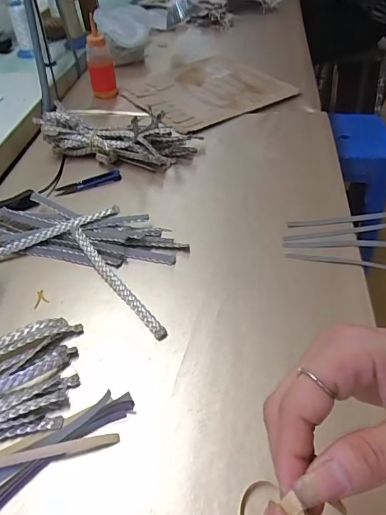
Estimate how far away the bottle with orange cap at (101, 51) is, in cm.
80.4
